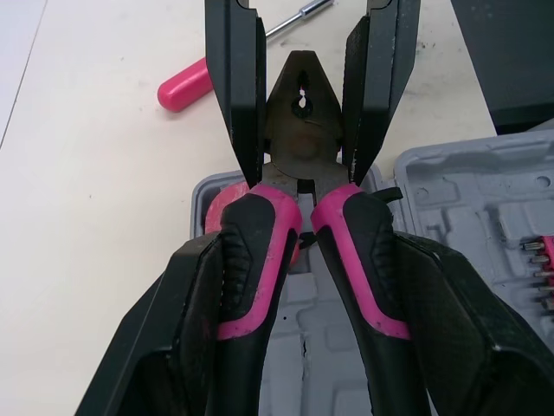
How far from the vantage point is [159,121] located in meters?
0.270

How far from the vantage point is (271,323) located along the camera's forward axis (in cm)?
7.7

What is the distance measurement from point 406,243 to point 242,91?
5.8 centimetres

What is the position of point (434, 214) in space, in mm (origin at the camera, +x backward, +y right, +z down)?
(-195, 91, 3)

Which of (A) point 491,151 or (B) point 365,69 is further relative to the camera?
(A) point 491,151

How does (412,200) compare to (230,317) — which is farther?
(412,200)

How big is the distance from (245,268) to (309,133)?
51 millimetres

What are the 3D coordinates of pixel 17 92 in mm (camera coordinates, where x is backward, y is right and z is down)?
(-313, -241, -109)

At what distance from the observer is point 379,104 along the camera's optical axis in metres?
0.093

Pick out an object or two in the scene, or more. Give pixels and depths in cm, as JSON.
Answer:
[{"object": "screwdriver", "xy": [186, 86], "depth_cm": 26.1}]

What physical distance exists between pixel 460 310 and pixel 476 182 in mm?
168

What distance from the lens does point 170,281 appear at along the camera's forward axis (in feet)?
0.225

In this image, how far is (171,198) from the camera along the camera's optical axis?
0.241 meters

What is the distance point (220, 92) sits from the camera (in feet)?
0.308

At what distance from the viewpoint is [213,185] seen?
0.222 m

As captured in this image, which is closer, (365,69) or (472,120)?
(365,69)

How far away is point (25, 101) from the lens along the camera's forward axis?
30.6 centimetres
